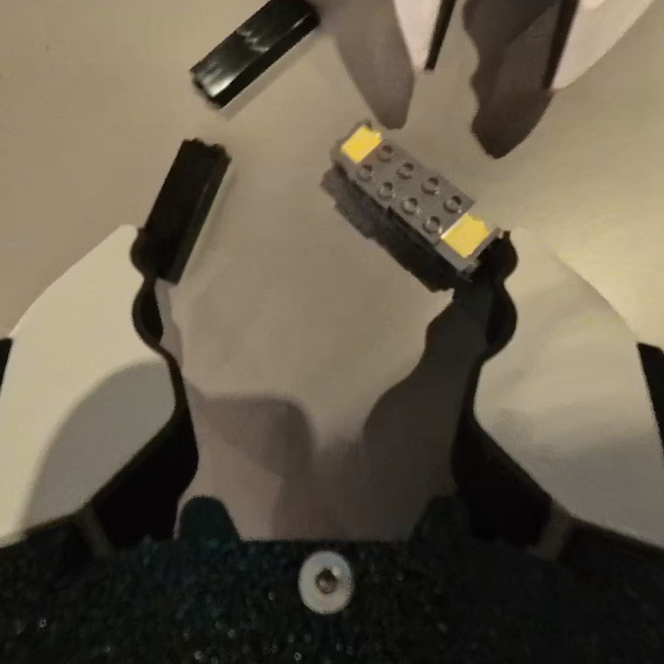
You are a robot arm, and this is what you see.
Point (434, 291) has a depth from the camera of 14 centimeters.
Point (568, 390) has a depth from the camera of 8 centimeters.
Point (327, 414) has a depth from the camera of 15 centimeters.
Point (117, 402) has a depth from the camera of 8 centimeters.
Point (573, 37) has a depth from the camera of 10 centimeters.
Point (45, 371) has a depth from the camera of 8 centimeters.
